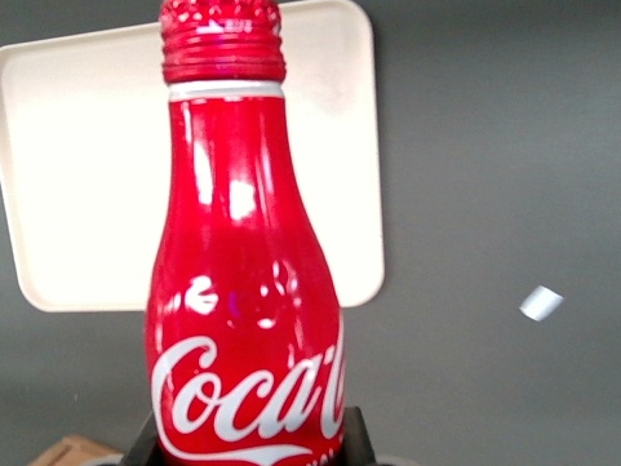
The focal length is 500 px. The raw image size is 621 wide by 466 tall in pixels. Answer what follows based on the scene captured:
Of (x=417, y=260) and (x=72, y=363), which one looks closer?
(x=417, y=260)

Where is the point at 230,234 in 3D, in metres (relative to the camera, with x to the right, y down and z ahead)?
(-0.017, 0.000, 0.108)

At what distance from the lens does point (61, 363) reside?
0.51 metres

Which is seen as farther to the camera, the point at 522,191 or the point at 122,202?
the point at 122,202

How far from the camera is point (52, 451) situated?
0.49 meters

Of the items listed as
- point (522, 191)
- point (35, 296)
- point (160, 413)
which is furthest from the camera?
point (35, 296)

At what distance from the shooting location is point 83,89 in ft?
1.53

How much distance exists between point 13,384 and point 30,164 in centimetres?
24.4

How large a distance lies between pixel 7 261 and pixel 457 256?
0.45 metres

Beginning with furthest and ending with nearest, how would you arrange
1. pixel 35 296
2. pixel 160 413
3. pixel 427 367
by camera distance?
pixel 35 296, pixel 427 367, pixel 160 413

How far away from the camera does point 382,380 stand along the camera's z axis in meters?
0.47

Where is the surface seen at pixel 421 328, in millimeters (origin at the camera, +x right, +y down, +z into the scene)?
(101, 88, 456)

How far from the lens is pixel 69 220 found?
19.13 inches

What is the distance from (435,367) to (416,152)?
0.641 ft

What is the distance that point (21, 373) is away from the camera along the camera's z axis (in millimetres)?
519

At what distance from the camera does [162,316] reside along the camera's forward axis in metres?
0.11

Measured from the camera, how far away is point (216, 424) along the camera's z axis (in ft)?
0.36

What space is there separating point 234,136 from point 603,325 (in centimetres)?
43.7

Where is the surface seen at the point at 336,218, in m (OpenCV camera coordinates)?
(0.023, -0.012, 0.451)

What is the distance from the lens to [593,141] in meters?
0.42

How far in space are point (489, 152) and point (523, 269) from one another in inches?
4.12

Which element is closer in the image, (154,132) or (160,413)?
(160,413)

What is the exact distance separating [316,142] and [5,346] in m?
0.40
